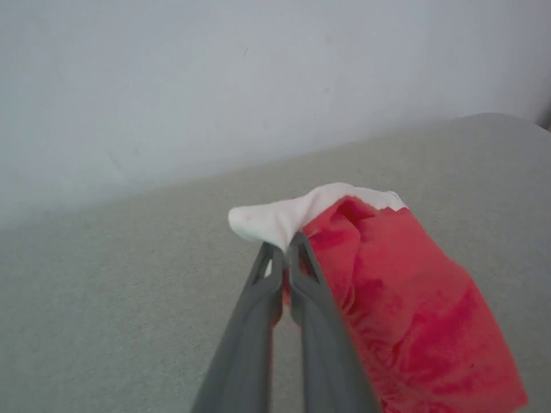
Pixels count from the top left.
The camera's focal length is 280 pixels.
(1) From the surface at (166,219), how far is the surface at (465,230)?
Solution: 34.8 centimeters
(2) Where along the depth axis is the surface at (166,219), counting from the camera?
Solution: Somewhere near 34.4 centimeters.
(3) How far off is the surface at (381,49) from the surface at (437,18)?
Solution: Close to 11.7 centimeters.
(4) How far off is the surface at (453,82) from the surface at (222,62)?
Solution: ~51.1 centimeters
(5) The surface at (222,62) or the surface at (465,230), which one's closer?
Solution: Pretty sure it's the surface at (465,230).
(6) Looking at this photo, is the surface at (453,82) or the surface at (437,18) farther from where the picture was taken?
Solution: The surface at (453,82) is farther.
